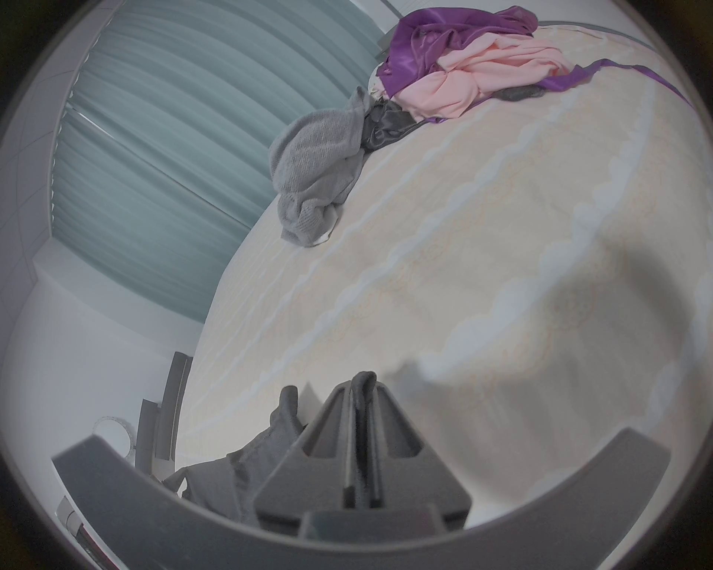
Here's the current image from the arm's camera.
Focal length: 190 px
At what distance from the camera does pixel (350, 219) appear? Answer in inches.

8.2 inches

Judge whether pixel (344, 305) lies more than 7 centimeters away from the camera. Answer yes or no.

yes

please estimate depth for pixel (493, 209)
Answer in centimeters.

9.5 centimeters

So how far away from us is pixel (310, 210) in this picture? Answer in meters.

0.204 meters

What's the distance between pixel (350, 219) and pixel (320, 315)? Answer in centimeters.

11.1 centimeters

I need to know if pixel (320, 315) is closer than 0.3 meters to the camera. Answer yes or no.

yes

